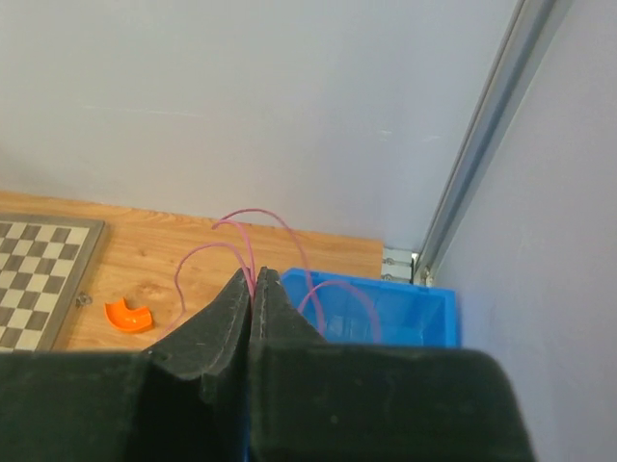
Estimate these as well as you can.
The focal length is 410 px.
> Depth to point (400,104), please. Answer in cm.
47.2 cm
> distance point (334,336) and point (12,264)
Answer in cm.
54.4 cm
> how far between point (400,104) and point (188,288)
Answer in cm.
41.6 cm
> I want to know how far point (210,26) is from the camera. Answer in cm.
42.2 cm
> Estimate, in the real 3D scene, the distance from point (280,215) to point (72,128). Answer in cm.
34.5 cm
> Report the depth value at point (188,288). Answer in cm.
65.0 cm
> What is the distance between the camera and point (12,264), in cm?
64.7 cm
